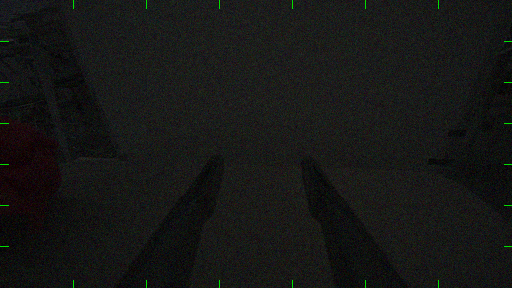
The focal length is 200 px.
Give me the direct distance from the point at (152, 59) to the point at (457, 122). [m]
0.896 meters
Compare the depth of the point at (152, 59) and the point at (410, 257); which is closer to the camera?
the point at (410, 257)
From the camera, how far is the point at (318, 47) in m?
0.498 meters
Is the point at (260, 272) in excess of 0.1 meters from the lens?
yes
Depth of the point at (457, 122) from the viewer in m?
0.505 meters
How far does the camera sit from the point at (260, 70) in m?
0.556 meters
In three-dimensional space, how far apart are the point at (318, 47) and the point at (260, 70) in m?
0.160 meters
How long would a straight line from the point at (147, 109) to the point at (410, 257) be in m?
0.799 meters
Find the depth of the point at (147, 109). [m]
0.707 meters
